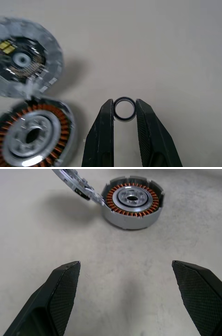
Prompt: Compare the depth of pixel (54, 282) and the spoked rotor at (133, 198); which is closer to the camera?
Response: pixel (54, 282)

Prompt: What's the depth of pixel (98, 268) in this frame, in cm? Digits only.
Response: 13.4

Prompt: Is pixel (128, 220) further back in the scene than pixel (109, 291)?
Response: Yes.

